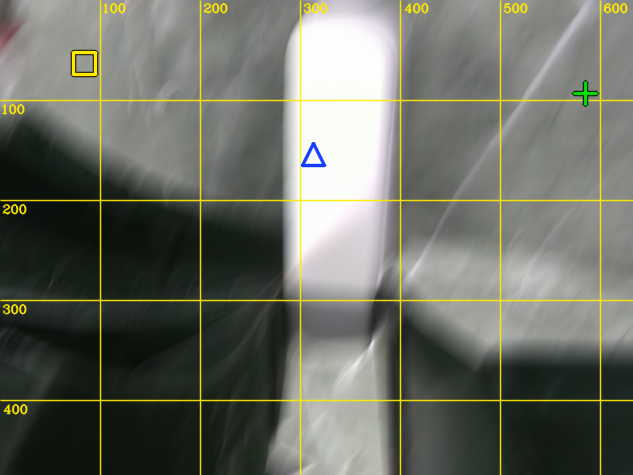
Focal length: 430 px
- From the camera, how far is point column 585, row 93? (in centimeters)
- 11.6 cm
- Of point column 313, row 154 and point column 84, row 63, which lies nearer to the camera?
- point column 313, row 154
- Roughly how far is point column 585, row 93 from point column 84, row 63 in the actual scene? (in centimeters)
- 22.7 cm
